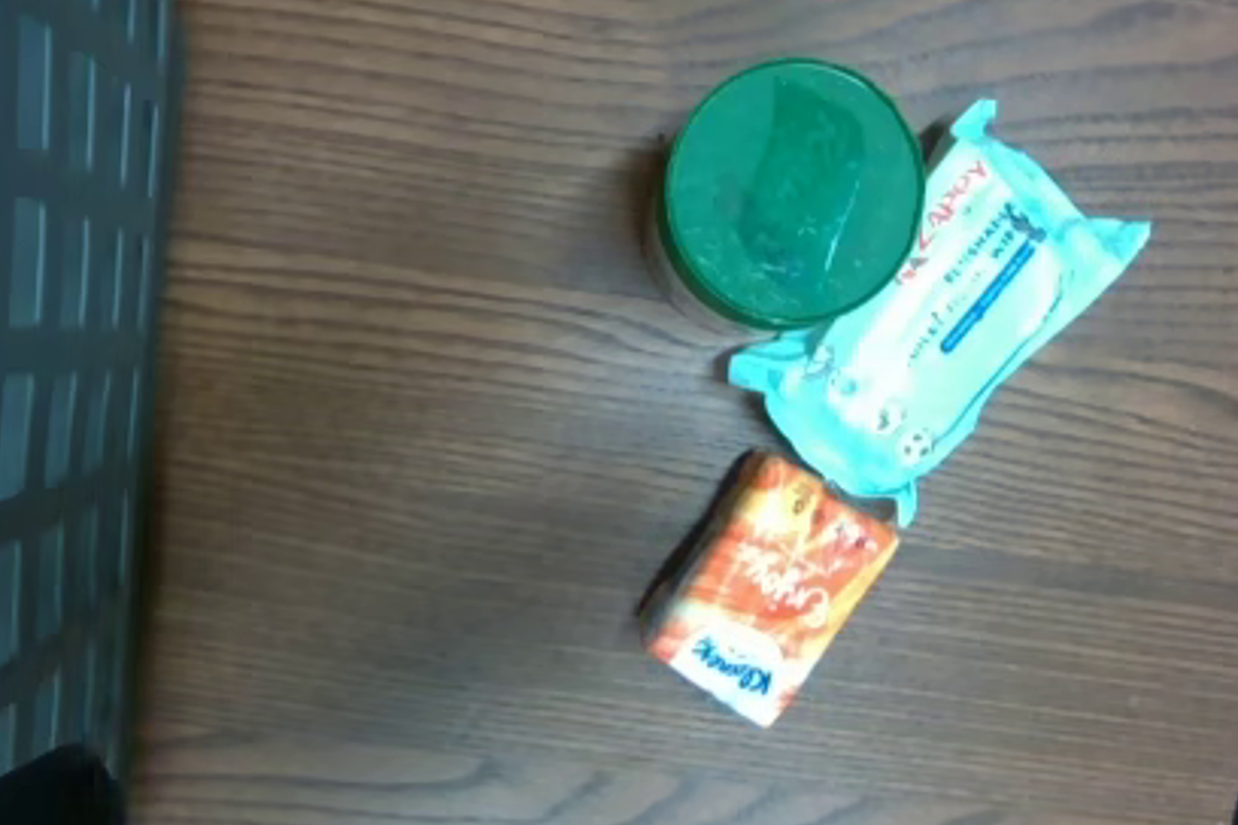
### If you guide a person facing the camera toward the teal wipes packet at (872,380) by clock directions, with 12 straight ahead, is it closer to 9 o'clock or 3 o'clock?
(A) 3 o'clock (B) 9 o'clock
(B)

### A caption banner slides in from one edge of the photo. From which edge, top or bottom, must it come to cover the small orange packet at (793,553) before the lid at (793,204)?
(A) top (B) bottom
(B)

